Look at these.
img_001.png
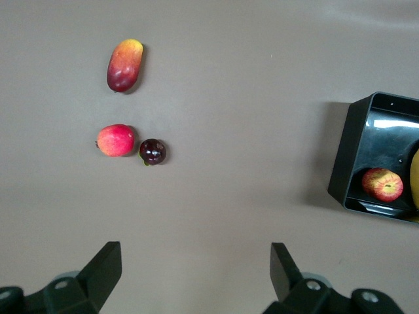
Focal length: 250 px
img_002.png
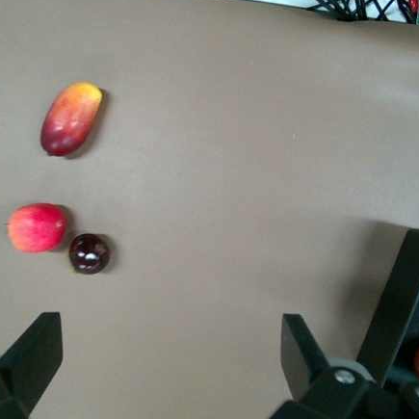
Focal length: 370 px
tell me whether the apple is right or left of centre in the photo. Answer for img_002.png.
left
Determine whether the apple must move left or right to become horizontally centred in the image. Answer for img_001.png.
left
